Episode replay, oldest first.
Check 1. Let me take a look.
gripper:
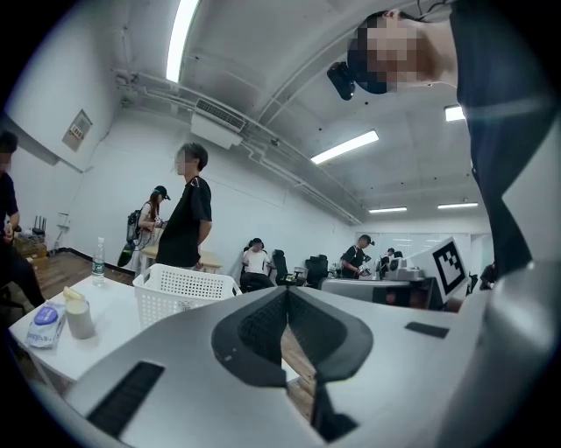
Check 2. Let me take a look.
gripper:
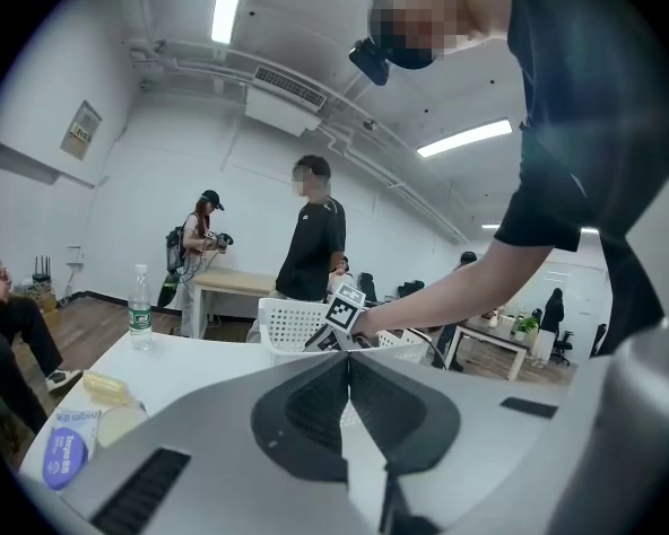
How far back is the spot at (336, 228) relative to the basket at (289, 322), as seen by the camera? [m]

0.59 m

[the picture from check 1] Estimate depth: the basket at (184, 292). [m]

0.47 m

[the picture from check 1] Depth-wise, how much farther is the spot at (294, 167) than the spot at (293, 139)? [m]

0.55 m

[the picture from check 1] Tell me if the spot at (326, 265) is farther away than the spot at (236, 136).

yes

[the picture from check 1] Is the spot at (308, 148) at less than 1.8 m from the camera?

no

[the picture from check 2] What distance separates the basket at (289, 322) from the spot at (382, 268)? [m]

3.26 m

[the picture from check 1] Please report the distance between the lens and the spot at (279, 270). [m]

3.05 m

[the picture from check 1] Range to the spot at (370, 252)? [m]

4.72 m

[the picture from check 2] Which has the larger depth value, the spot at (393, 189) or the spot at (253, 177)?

the spot at (393, 189)

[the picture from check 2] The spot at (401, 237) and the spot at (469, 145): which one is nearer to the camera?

the spot at (469, 145)

